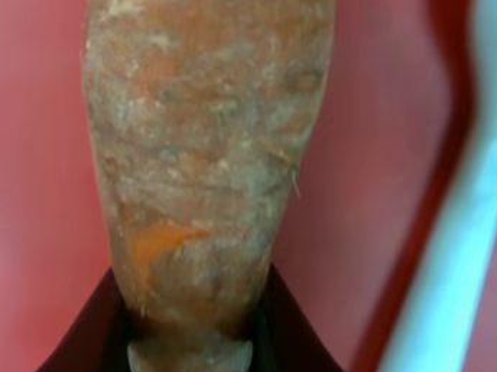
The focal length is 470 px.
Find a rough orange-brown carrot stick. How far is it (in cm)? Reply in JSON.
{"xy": [205, 61], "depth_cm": 6.0}
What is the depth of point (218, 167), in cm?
6.4
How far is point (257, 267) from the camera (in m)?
0.07
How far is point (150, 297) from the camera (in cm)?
7.2
